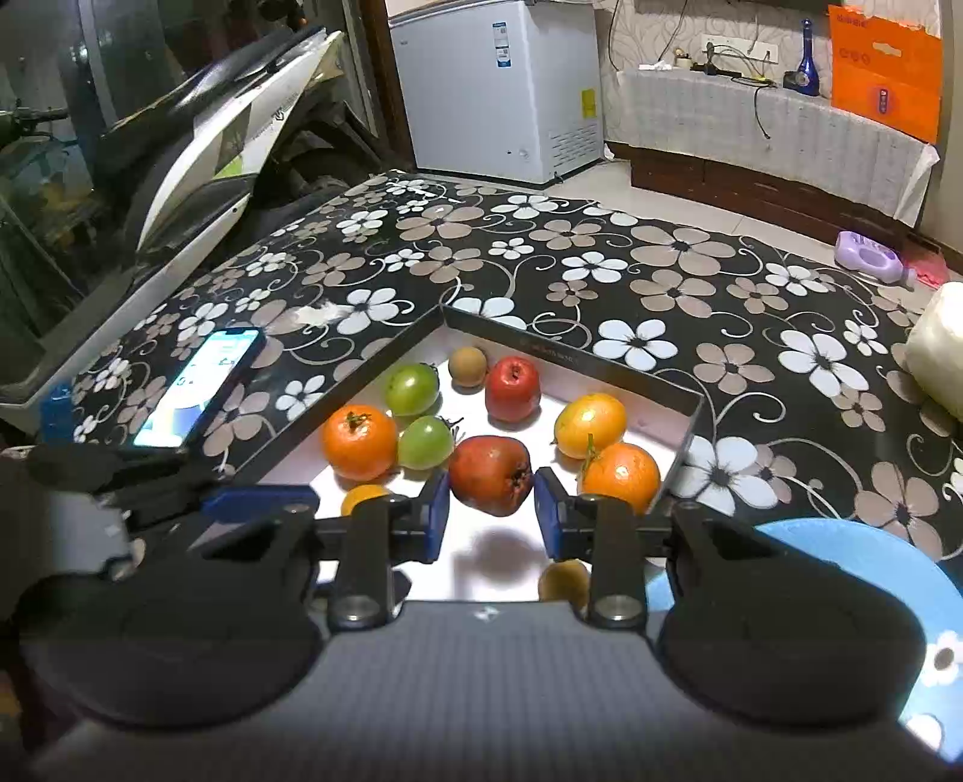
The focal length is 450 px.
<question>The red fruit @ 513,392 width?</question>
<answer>I'd put it at 3 centimeters.</answer>
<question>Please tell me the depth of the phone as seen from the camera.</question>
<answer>Its depth is about 31 centimeters.</answer>
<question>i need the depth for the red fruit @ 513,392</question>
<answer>Roughly 24 centimeters.</answer>
